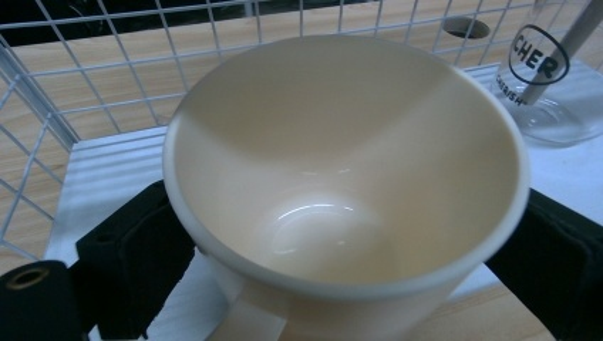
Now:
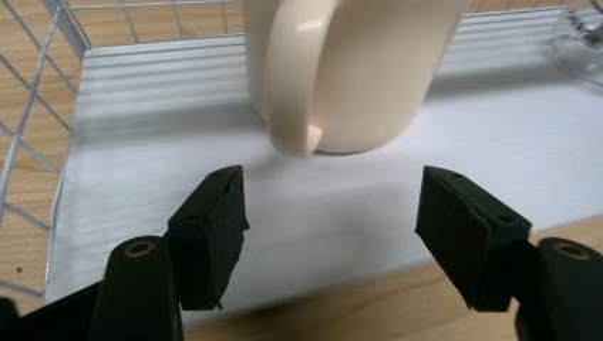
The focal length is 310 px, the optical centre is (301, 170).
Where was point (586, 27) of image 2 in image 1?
[510, 90]
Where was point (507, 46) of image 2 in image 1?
hidden
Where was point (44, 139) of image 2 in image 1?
[33, 227]
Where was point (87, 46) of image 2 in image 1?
[76, 139]
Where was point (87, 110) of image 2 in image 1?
[69, 200]
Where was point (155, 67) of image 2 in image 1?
[131, 155]
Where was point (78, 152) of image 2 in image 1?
[58, 240]
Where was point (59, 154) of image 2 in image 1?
[44, 239]
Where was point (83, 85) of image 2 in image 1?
[68, 177]
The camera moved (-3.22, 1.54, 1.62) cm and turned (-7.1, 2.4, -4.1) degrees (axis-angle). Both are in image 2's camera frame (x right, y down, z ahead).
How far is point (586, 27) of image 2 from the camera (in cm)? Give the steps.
In image 1: (510, 90)
Lens distortion: small
Corrected for the turn = (510, 90) rotated by (7.1, -2.4, 4.1) degrees = (505, 66)
Shift in x = 505 - 586 = -81 px
Pixels from centre = 505 - 301 = 204 px
Depth = (focal length * move right - pixels from centre * move ahead) / shift = (310 * (-3.22) - 204 * 1.62) / (-81) = (-998.2 - 330.48) / (-81) = -1328.68 / (-81) = 16.4 cm
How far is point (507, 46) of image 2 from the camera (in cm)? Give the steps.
In image 1: hidden, so can't triangulate
Depth by eye ~ 19.8 cm
